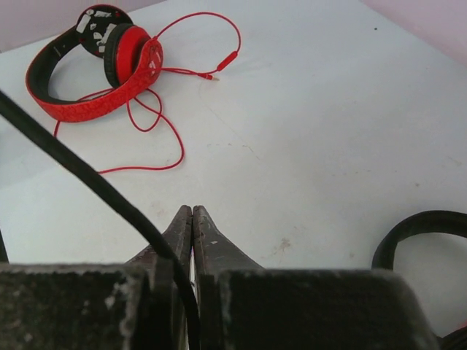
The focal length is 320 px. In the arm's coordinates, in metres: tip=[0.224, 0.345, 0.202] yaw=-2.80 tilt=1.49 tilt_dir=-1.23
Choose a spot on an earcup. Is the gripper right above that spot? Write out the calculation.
Earcup: at (129, 36)
Going straight down, the gripper lands at: (197, 304)
Offset right in the image ≈ -0.082 m
Offset up in the image ≈ 0.301 m
Image right, in the arm's axes = (cos(yaw), sin(yaw)) = (cos(-2.80), sin(-2.80)) = (-0.942, -0.335)
Image up, in the arm's axes = (-sin(yaw), cos(yaw)) = (0.335, -0.942)
Move = offset right × image right + offset up × image up = -0.082 × (-0.942, -0.335) + 0.301 × (0.335, -0.942) = (0.178, -0.256) m
Target = tip + move = (0.224, 0.345) + (0.178, -0.256) = (0.402, 0.089) m
Distance to move = √(0.178² + (-0.256)²) = 0.312 m
Lined up (within 0.02 m)? 0.312 ≥ 0.02, so no
